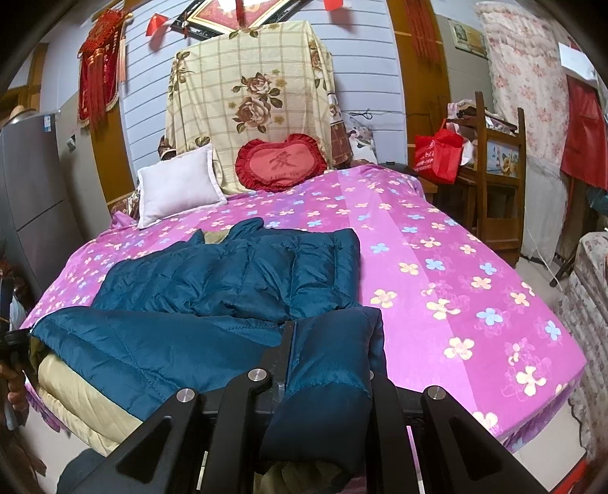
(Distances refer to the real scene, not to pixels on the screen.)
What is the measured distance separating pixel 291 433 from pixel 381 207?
0.647 meters

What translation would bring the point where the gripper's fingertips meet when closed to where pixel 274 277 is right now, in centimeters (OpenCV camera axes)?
(-4.1, -2.5, 16.9)

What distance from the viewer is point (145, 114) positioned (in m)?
0.948

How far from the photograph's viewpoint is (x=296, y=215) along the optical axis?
2.177ft

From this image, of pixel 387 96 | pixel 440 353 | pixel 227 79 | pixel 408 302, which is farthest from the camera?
pixel 387 96

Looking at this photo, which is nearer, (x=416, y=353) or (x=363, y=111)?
(x=416, y=353)

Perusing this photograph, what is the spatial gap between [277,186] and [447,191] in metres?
0.891

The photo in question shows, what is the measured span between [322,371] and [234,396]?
0.103 ft

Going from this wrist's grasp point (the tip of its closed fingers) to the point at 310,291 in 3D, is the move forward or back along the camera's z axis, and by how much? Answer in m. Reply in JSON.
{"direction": "forward", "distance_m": 0.149}

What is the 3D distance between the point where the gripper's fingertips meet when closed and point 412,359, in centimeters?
17.2

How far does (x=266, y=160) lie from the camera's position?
1.091 meters

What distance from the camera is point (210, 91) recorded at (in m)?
0.881

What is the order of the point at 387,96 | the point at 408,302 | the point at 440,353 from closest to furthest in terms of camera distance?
the point at 440,353 < the point at 408,302 < the point at 387,96

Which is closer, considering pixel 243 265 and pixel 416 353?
pixel 416 353

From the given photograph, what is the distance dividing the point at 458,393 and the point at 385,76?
149.0 centimetres

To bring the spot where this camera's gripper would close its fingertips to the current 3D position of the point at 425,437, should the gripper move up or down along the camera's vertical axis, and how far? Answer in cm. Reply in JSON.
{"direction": "down", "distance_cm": 1.9}

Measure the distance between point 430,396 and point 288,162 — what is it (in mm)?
1182

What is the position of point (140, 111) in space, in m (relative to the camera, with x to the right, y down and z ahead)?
(-1.034, -0.980, 0.929)

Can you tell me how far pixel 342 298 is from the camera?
269 millimetres

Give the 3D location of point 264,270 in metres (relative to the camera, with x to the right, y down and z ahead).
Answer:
(-0.055, 0.003, 0.304)

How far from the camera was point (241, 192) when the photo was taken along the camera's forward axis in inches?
43.53

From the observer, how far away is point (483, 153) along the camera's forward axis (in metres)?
0.770

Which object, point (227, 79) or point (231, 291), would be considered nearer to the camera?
point (231, 291)

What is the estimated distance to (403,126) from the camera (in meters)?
1.137

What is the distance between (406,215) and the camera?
0.576 m

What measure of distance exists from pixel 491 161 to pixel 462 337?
1.103 metres

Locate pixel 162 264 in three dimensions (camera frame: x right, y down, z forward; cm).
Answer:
(-24.4, -0.7, 34.5)
